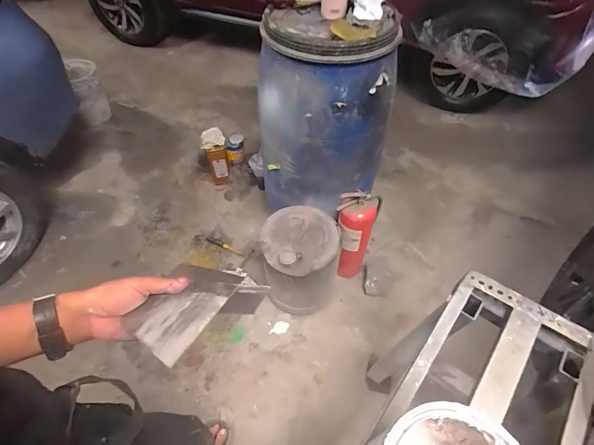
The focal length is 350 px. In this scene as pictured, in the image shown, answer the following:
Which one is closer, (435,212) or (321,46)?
(321,46)

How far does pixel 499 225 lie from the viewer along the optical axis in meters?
1.721

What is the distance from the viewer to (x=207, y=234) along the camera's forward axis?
1.858m

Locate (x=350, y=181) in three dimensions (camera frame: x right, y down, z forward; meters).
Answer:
(0.204, -0.157, 1.337)

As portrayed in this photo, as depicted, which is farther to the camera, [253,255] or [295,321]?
[253,255]

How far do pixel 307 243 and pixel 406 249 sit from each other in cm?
69.4

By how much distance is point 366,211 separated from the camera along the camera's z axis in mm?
1316

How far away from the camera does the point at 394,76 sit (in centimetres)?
106.7

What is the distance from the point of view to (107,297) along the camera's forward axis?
16.41 inches

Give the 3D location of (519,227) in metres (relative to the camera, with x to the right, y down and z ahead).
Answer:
(1.099, 0.023, 1.726)

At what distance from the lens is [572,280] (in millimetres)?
1343

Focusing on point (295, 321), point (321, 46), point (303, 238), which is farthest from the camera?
point (295, 321)

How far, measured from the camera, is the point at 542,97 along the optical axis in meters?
2.104

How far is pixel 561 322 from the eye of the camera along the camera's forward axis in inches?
25.90

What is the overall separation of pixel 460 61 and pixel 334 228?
1.425 meters

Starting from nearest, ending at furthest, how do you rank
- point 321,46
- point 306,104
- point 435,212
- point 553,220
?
point 321,46 < point 306,104 < point 435,212 < point 553,220

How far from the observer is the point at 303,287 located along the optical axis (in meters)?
1.301

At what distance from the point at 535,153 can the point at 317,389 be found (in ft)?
6.437

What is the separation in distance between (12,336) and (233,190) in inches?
69.59

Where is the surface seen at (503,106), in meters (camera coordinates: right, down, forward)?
(1.334, -0.748, 2.253)

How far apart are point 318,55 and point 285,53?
4.95 inches

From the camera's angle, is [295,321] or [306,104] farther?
[295,321]

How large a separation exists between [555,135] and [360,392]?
6.315 ft
